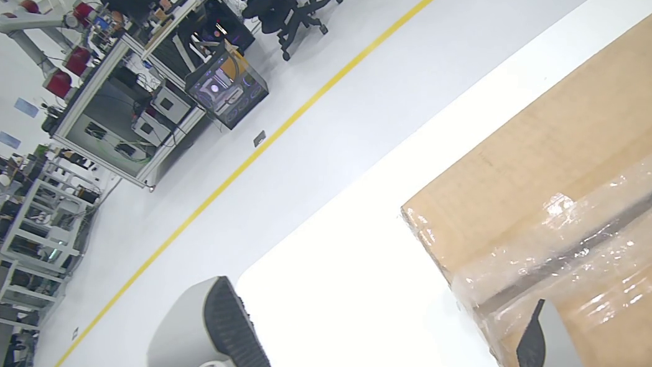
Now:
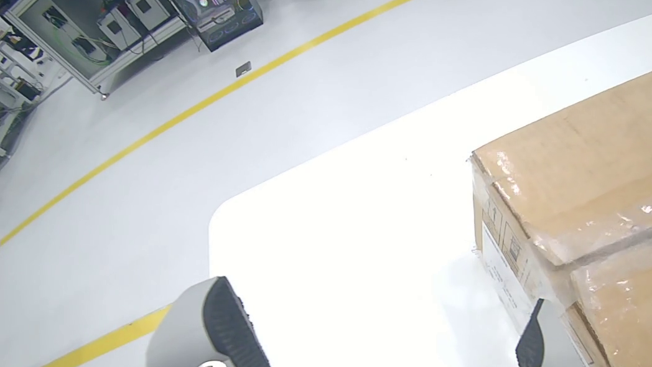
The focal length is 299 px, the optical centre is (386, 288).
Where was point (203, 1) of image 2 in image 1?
[214, 88]
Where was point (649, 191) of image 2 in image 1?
[563, 208]
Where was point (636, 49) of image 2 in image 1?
[592, 29]
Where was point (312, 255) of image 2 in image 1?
[314, 308]
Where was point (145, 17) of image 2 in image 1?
[170, 113]
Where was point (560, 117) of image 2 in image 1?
[474, 151]
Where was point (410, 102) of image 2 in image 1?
[409, 129]
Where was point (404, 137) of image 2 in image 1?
[380, 181]
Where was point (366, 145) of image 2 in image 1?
[348, 196]
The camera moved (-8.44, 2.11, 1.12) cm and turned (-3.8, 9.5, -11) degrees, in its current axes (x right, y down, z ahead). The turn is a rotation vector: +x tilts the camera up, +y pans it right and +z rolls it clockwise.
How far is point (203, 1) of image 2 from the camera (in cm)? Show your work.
In image 1: (214, 88)
Lens distortion: too large to triangulate
Depth by eye: about 191.8 cm
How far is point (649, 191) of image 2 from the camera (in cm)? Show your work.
In image 1: (563, 208)
Lens distortion: too large to triangulate
Depth by eye: about 18.5 cm
